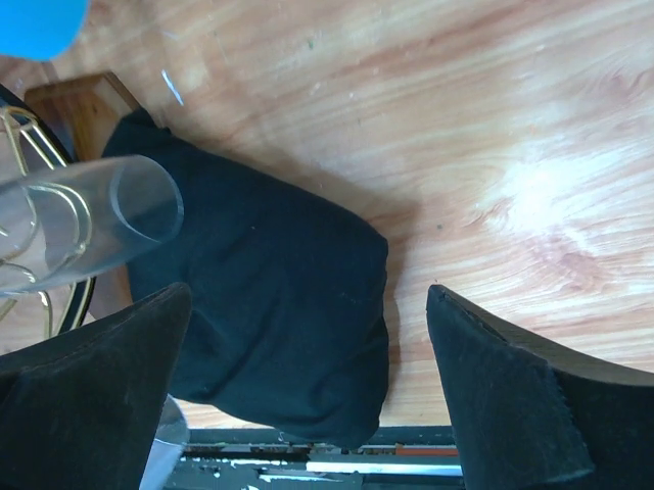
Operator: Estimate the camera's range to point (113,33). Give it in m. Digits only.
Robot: 0.282
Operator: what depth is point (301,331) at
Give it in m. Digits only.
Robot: 0.251
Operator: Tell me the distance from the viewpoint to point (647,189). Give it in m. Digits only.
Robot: 0.204
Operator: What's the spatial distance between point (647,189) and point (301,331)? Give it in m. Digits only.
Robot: 0.205
